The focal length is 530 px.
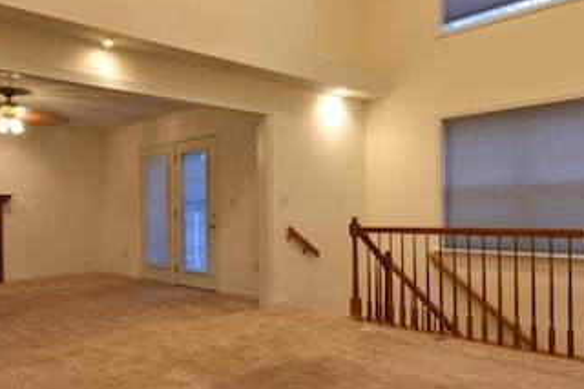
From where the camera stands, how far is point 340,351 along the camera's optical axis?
4.15m

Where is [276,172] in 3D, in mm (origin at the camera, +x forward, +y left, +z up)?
(6270, 207, 248)

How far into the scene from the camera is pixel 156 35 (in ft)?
15.5

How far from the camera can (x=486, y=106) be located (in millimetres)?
6451

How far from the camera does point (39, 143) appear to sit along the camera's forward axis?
29.0ft

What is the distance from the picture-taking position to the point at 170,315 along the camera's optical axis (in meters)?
5.58

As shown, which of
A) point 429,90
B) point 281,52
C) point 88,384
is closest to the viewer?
point 88,384

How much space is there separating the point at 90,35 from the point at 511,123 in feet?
15.4

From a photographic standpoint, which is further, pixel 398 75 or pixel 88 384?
pixel 398 75

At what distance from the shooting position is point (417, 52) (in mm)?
7148

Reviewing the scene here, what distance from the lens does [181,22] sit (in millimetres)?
4949

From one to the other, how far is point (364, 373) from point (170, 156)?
555 centimetres

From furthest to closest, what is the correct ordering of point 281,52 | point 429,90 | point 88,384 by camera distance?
point 429,90
point 281,52
point 88,384

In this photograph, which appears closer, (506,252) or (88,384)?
(88,384)

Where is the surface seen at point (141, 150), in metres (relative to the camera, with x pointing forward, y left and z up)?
(8.79, 2.58, 0.73)

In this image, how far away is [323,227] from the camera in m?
6.88

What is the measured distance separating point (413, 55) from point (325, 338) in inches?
166

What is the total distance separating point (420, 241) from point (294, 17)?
320 centimetres

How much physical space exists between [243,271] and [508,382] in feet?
13.5

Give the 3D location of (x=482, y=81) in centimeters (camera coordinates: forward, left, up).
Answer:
(652, -222, 132)

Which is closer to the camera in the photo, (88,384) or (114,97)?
(88,384)

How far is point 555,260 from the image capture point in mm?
5909

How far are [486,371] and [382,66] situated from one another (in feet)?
15.9
